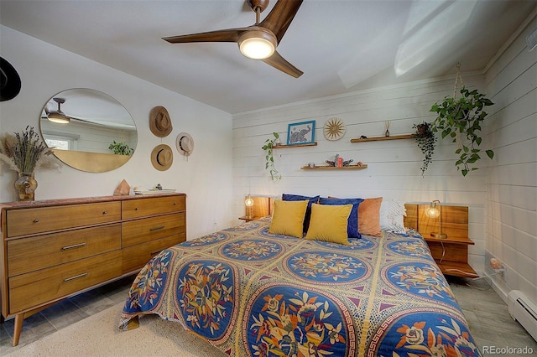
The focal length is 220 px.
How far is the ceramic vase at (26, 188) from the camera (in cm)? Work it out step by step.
Endpoints: (26, 173), (26, 201)
True span ~ 24.7 cm
Span in pixels = 201 - 173 = 28 px
Depth = focal length * true span / span in pixels = 220 * 24.7 / 28 = 194.1 cm
